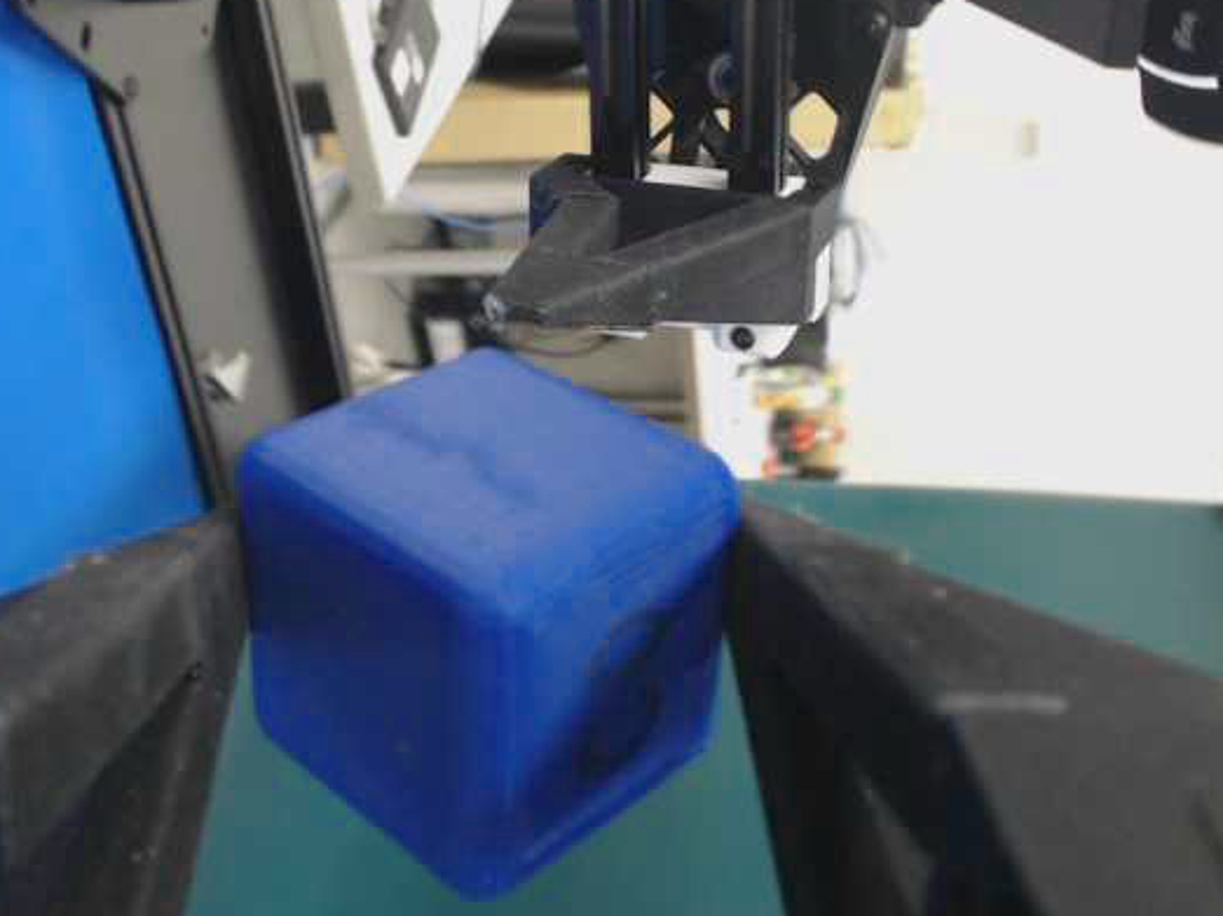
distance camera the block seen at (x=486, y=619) About 13.0 cm
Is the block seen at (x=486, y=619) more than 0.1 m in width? No
